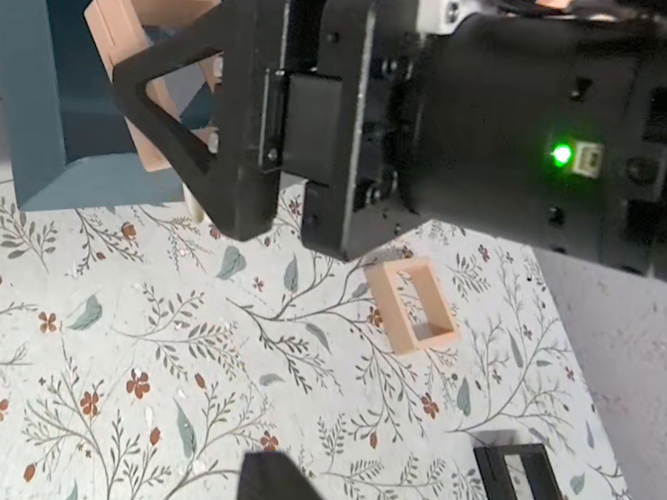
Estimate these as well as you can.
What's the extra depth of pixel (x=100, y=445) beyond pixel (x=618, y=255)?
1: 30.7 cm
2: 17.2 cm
2
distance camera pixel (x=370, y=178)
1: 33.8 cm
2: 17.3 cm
2
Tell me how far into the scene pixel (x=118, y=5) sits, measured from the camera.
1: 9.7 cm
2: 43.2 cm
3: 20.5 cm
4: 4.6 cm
3
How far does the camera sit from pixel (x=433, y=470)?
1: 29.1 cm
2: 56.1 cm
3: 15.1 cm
2
